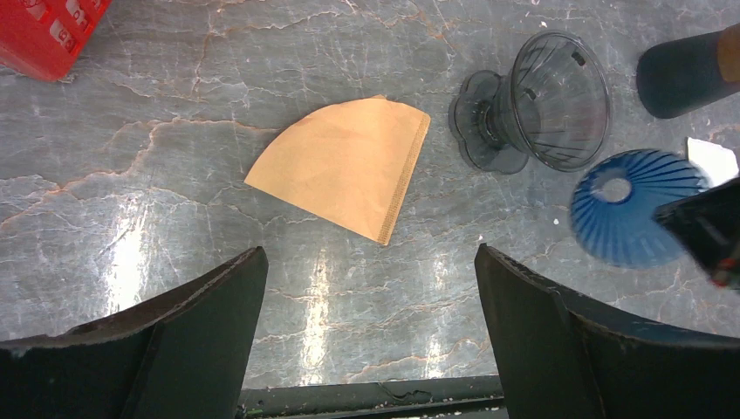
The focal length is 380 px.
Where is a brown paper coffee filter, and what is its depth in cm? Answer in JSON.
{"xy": [335, 165], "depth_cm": 28.2}
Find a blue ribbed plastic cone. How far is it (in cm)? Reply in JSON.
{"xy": [618, 231], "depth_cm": 30.5}
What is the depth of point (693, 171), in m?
0.287
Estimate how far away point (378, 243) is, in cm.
30.0
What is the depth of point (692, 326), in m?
0.478
